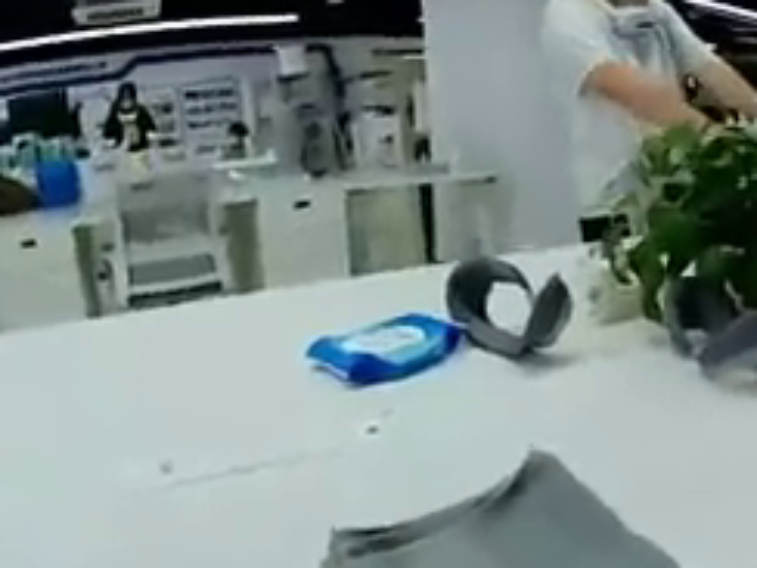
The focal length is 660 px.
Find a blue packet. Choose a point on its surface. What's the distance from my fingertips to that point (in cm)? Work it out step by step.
Where the fingertips would meet: pixel (348, 563), depth: about 12.4 cm
Blue packet: pixel (401, 346), depth: about 79.1 cm
Ahead = object depth - fingertip depth = 79.1 - 12.4 = 66.7 cm
Right of the fingertips: about 5.1 cm
Down from the fingertips: about -0.6 cm
Distance = sqrt(ahead^2 + right^2 + down^2) = sqrt(66.7^2 + 5.1^2 + (-0.6)^2) = 66.9 cm
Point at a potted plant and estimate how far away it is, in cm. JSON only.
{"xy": [733, 234], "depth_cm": 71.4}
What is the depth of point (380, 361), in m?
0.747
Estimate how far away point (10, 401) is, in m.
0.734
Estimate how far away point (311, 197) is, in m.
2.934
